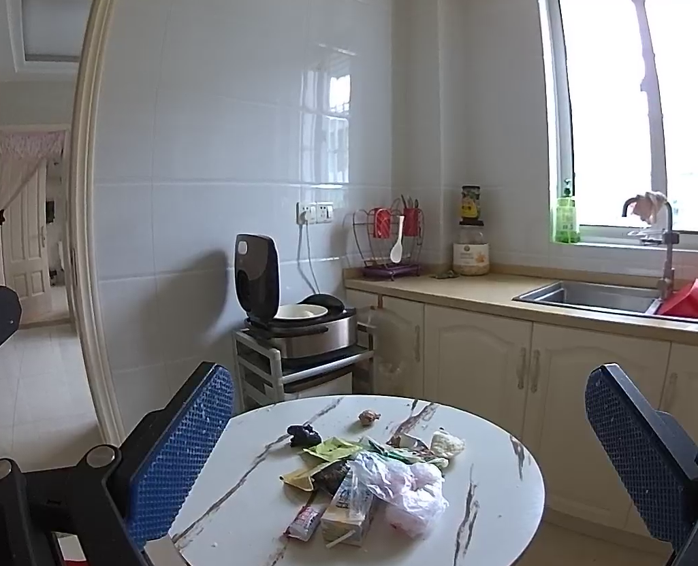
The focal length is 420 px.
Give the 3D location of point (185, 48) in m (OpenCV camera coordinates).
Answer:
(-0.584, -0.770, 1.187)

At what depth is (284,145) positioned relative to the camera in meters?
1.506

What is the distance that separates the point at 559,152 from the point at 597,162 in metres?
0.175

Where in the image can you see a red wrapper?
(304, 521)

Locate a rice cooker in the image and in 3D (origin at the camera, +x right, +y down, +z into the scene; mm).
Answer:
(302, 313), at (-162, 108, 1454)

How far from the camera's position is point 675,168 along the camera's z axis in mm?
1219

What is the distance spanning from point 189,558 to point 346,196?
1516 millimetres

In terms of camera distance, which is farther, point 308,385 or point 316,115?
point 316,115

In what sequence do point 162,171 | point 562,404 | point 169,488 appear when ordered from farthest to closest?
point 162,171 > point 562,404 > point 169,488

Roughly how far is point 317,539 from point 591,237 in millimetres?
1573

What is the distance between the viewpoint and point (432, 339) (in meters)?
1.447

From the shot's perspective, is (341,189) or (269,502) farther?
(341,189)

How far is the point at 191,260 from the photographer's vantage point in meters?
1.340

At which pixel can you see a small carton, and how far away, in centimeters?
(346, 521), 42.1 centimeters

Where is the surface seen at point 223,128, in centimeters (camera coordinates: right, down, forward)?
(-44.9, -51.9, 133.8)

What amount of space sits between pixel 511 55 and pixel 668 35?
0.735 metres

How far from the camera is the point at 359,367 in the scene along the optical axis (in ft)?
5.062

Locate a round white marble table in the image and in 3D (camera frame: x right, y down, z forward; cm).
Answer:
(452,558), at (10.2, 31.3, 38.6)

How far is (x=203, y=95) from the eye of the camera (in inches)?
49.93

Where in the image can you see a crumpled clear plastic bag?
(408, 487)

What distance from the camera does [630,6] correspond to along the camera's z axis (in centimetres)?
120.0

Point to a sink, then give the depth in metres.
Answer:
(588, 293), 1.371 metres

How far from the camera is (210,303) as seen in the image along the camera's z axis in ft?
4.608
